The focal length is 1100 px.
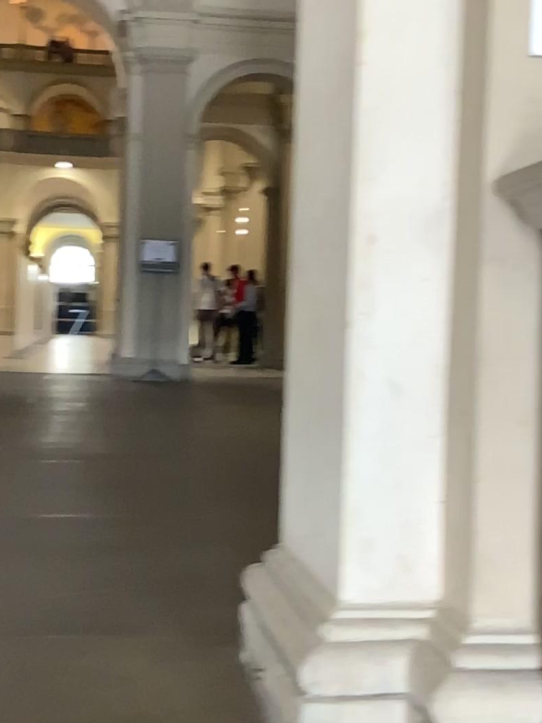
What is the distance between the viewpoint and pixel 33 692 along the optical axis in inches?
87.8

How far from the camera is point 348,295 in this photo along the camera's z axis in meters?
1.95

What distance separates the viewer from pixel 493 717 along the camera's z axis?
179 centimetres

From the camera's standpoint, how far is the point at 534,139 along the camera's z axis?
1.86 m

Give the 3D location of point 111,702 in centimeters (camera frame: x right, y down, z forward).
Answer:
(-32, 67, 220)

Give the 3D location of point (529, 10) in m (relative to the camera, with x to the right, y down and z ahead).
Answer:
(0.43, -0.58, 1.83)

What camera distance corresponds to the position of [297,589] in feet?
7.21

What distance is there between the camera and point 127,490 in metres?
4.76

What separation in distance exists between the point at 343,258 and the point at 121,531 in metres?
2.20

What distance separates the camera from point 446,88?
6.44ft

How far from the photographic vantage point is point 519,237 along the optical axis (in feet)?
6.09

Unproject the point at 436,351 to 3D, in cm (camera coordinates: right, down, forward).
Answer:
(29, -2, 196)

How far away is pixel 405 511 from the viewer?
6.49ft

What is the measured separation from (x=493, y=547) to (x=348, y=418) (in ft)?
1.07
